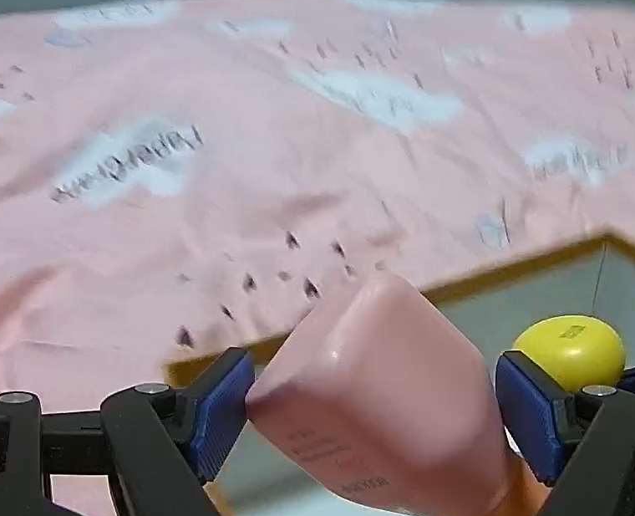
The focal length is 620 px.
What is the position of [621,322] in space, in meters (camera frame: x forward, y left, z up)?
(0.394, -0.208, -0.047)

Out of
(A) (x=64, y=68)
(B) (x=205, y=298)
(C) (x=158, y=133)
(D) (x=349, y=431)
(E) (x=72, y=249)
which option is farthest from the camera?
(A) (x=64, y=68)

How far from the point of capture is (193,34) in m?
0.783

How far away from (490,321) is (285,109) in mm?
383

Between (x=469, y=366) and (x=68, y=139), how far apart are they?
2.016 ft

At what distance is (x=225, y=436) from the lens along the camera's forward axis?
0.119 m

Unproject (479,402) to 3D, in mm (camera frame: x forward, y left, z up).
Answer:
(130, -35, -32)

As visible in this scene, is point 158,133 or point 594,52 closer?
point 158,133

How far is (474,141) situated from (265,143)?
26.8 cm

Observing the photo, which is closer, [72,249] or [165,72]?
[72,249]

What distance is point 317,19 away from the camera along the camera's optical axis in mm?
1085

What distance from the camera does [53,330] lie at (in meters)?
0.402

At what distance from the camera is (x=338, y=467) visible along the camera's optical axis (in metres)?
0.129

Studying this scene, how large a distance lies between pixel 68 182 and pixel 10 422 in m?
0.584

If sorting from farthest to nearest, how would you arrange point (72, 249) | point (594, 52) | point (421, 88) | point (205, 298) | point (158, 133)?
point (594, 52) > point (421, 88) > point (158, 133) > point (72, 249) > point (205, 298)

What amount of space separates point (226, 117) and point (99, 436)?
0.584 m

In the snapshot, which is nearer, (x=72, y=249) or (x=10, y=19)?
(x=72, y=249)

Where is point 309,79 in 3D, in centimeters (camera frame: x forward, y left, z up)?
(75.8, 1.2, 22.1)

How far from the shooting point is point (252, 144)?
0.628 metres

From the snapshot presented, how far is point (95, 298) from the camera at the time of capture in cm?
43.5

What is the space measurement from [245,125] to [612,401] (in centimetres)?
58.4

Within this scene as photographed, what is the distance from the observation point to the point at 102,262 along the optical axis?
511 millimetres

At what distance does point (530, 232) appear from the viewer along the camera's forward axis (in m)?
0.544
